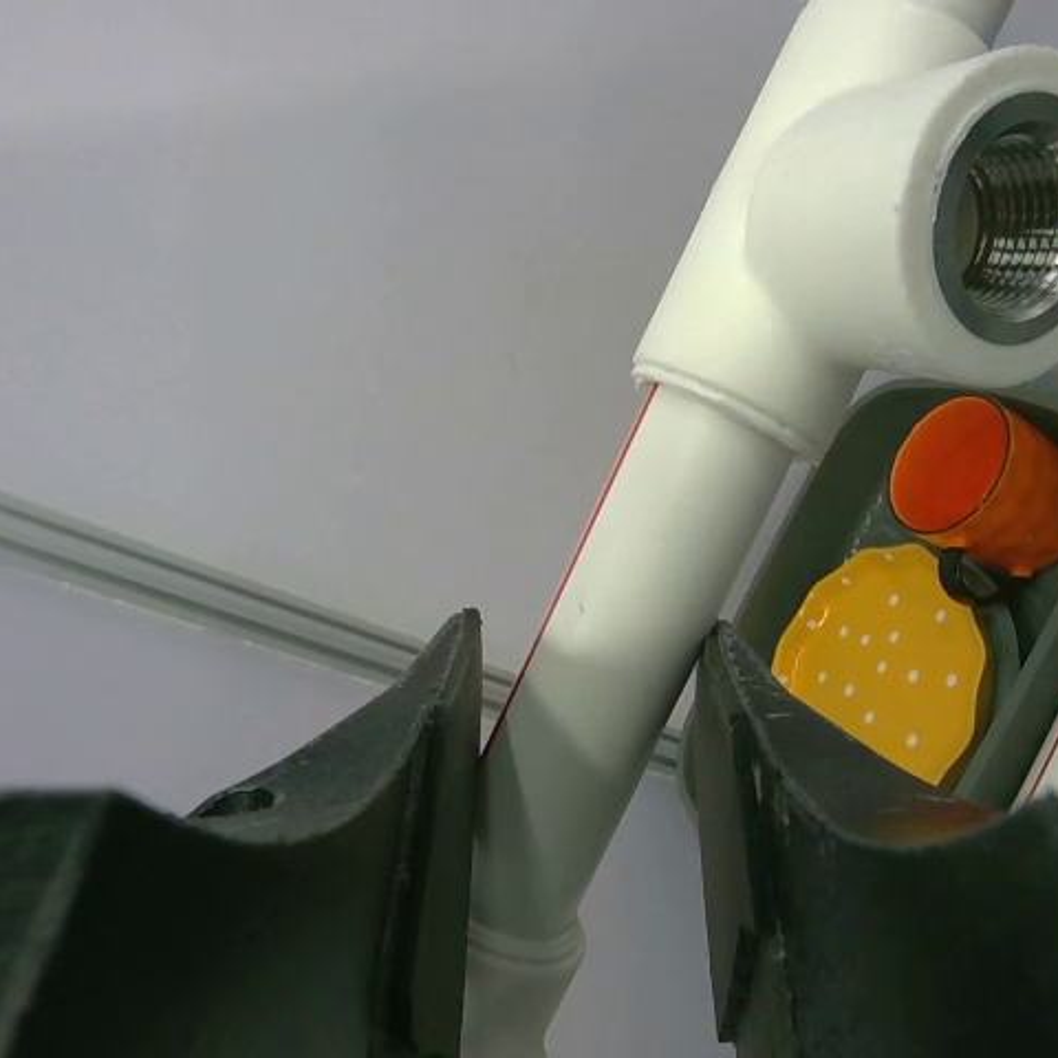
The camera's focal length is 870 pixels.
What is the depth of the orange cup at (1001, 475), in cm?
47.5
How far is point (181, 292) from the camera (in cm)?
51.6
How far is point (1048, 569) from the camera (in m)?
0.51
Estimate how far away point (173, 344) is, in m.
0.53
